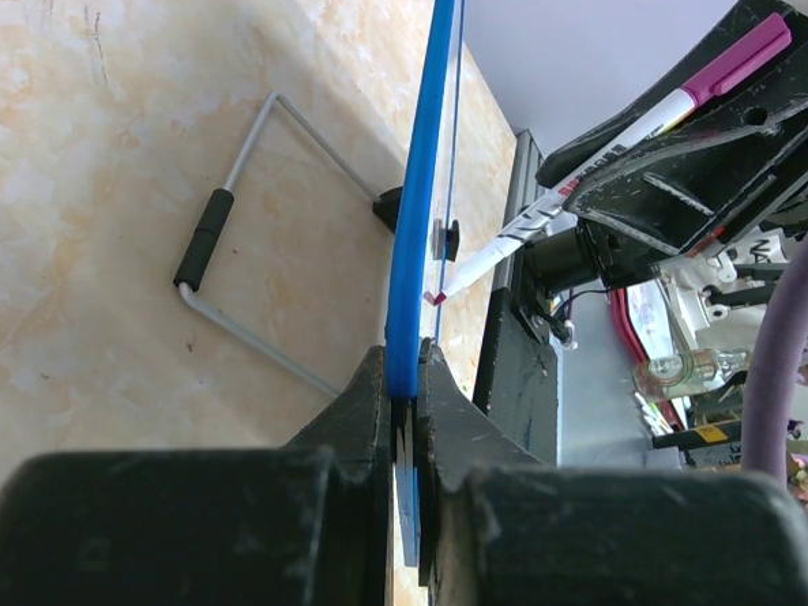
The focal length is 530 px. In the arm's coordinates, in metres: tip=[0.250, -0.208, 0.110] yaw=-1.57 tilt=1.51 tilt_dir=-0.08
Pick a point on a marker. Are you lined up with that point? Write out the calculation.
Marker: at (769, 37)
Where the gripper would land if lowered vertically: (196, 432)
Offset right in the image ≈ 0.066 m
Offset up in the image ≈ 0.122 m
Image right, in the arm's axes = (cos(yaw), sin(yaw)) = (cos(-1.57), sin(-1.57)) = (0.001, -1.000)
Image up, in the arm's axes = (-sin(yaw), cos(yaw)) = (1.000, 0.001)
Move = offset right × image right + offset up × image up = 0.066 × (0.001, -1.000) + 0.122 × (1.000, 0.001) = (0.122, -0.066) m
Goal = tip + move = (0.250, -0.208) + (0.122, -0.066) = (0.372, -0.274) m
Length of the move = √(0.122² + (-0.066)²) = 0.139 m
Lined up (within 0.02 m)? 0.139 ≥ 0.02, so no
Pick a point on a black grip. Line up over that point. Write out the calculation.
Black grip: at (196, 258)
Where the gripper would land if lowered vertically: (196, 432)
Offset right in the image ≈ -0.022 m
Offset up in the image ≈ 0.068 m
Image right, in the arm's axes = (cos(yaw), sin(yaw)) = (cos(-1.57), sin(-1.57)) = (0.001, -1.000)
Image up, in the arm's axes = (-sin(yaw), cos(yaw)) = (1.000, 0.001)
Move = offset right × image right + offset up × image up = -0.022 × (0.001, -1.000) + 0.068 × (1.000, 0.001) = (0.068, 0.022) m
Goal = tip + move = (0.250, -0.208) + (0.068, 0.022) = (0.318, -0.186) m
Length of the move = √(0.068² + 0.022²) = 0.071 m
Lined up before the move (within 0.02 m)? 0.071 ≥ 0.02, so no
